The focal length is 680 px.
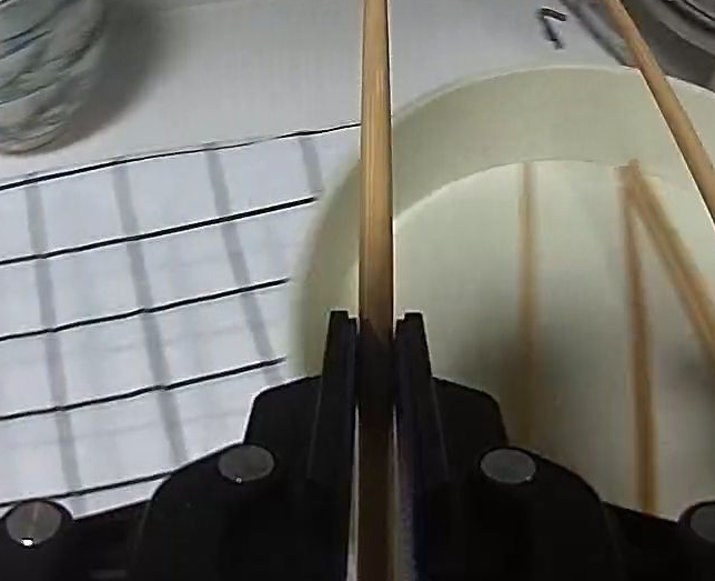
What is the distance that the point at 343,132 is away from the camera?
0.342 m

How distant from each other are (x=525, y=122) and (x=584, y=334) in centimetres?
10.8

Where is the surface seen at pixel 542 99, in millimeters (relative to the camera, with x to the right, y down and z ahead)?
(90, -90, 310)

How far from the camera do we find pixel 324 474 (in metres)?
0.081

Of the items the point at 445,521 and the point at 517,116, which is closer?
the point at 445,521

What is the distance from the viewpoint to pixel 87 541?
0.074m

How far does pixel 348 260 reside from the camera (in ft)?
0.930

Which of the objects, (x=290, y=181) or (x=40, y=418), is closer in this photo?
(x=40, y=418)

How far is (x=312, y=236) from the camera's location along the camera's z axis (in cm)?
23.5

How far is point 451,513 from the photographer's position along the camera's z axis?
0.075 m

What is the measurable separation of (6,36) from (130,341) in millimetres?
151

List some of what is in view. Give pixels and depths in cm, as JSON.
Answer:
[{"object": "wooden chopstick", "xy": [375, 128], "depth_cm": 15.3}, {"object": "cream bowl", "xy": [465, 128], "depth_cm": 30.6}]

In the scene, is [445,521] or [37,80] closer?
[445,521]

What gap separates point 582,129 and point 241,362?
203mm

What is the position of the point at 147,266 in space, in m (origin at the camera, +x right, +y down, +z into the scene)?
(-0.100, -0.009, 0.316)

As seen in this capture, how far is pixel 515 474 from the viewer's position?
0.077 meters

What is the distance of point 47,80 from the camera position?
0.298m

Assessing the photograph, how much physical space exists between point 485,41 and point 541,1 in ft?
0.259
